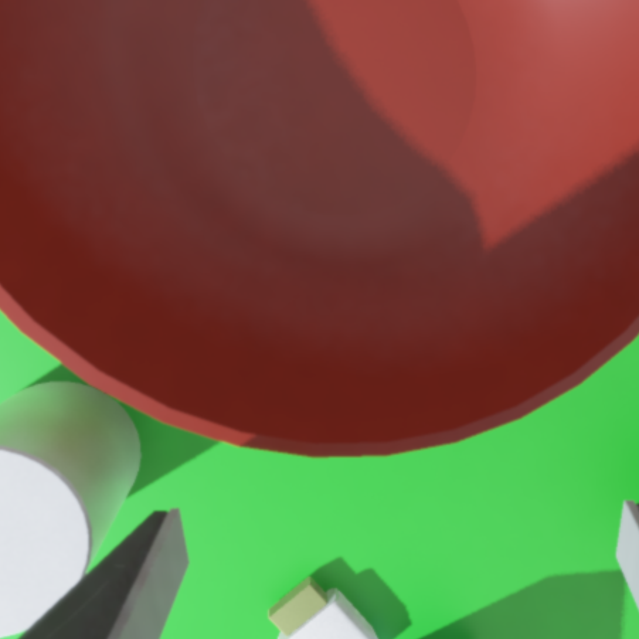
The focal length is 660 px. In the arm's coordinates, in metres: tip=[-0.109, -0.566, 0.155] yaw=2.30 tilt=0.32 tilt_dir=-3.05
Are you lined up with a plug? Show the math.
Plug: at (323, 626)
Spot straight below the gripper: (359, 434)
Gap right in the image ≈ -0.013 m
Gap up in the image ≈ -0.052 m
Image right, in the arm's axes = (cos(yaw), sin(yaw)) = (cos(2.30), sin(2.30)) = (-0.666, 0.746)
Image up, in the arm's axes = (-sin(yaw), cos(yaw)) = (-0.746, -0.666)
Move = gap right × image right + gap up × image up = -0.013 × (-0.666, 0.746) + (-0.052) × (-0.746, -0.666) = (0.047, 0.025) m
Goal = tip + move = (-0.109, -0.566) + (0.047, 0.025) = (-0.062, -0.541) m
Distance to move = √(0.047² + 0.025²) = 0.053 m
Lined up (within 0.02 m)? 0.053 ≥ 0.02, so no
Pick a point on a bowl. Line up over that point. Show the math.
Bowl: at (320, 183)
Spot straight below the gripper: (359, 434)
Gap right in the image ≈ -0.008 m
Gap up in the image ≈ 0.069 m
Image right, in the arm's axes = (cos(yaw), sin(yaw)) = (cos(2.30), sin(2.30)) = (-0.666, 0.746)
Image up, in the arm's axes = (-sin(yaw), cos(yaw)) = (-0.746, -0.666)
Move = gap right × image right + gap up × image up = -0.008 × (-0.666, 0.746) + 0.069 × (-0.746, -0.666) = (-0.046, -0.052) m
Goal = tip + move = (-0.109, -0.566) + (-0.046, -0.052) = (-0.155, -0.618) m
Distance to move = √((-0.046)² + (-0.052)²) = 0.069 m
Lined up already (within 0.02 m)? 0.069 ≥ 0.02, so no
